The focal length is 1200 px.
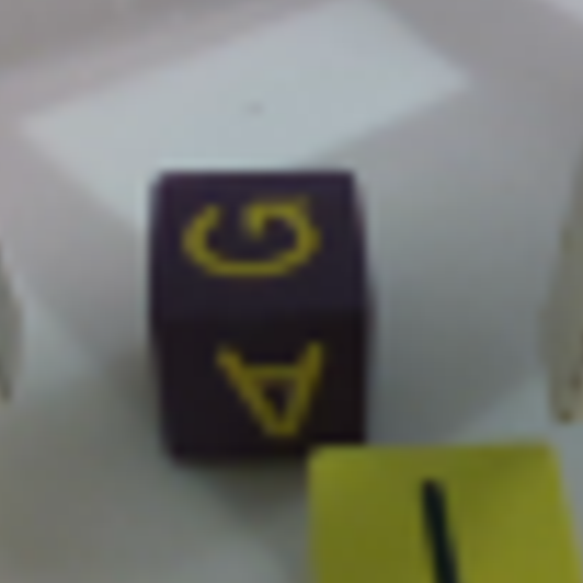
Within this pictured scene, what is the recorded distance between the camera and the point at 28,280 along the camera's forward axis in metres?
0.240

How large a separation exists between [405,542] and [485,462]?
1.7cm

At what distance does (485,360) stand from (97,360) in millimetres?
72

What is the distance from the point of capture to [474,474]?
157 mm

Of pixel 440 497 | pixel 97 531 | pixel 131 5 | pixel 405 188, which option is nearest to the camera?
pixel 440 497

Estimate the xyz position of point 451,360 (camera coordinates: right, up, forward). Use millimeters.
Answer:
(30, -13, 222)

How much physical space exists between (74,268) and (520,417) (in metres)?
0.093

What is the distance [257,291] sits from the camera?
0.606ft

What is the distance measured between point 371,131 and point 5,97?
0.086m

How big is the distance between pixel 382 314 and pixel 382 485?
7.8 centimetres

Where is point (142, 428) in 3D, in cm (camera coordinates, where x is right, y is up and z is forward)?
(-2.6, -2.4, 21.1)

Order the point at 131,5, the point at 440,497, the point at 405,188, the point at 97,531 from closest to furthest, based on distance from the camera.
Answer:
the point at 440,497 → the point at 97,531 → the point at 405,188 → the point at 131,5

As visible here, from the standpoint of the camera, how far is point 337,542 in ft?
0.493

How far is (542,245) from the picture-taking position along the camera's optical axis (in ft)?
0.804

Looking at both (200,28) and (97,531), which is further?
(200,28)

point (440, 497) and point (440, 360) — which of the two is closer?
point (440, 497)

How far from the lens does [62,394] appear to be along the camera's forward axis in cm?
21.7

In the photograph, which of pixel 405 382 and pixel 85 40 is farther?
pixel 85 40

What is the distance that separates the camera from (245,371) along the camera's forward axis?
189mm

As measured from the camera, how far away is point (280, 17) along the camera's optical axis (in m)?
0.310

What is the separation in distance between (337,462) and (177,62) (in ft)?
0.529

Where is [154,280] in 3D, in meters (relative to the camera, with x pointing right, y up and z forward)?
(-0.021, 0.002, 0.186)

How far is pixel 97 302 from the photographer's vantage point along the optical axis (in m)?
0.235
